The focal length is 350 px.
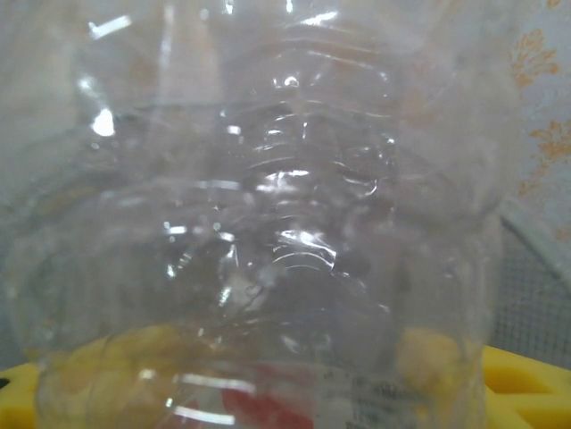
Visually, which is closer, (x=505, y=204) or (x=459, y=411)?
(x=459, y=411)

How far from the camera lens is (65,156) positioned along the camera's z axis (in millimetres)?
248

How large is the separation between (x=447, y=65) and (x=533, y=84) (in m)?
0.074

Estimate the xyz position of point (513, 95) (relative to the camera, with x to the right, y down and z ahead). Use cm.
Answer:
(19.6, -10.2, 30.2)

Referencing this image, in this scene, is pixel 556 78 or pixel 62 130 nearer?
pixel 62 130

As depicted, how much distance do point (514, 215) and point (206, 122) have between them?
1.198ft

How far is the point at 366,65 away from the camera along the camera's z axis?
0.968ft

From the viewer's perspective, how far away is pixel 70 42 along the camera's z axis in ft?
0.886

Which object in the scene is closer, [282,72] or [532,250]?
[282,72]

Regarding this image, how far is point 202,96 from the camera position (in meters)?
0.274

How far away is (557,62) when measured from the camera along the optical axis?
0.901ft

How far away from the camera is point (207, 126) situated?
0.877 feet

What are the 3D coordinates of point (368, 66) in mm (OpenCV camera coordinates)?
(67, -123, 295)

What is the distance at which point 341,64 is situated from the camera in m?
0.293

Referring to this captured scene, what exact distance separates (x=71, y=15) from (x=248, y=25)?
0.452 ft

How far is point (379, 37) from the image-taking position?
287mm

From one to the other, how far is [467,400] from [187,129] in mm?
249

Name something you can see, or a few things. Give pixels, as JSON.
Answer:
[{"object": "clear plastic bottle", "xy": [285, 223]}]
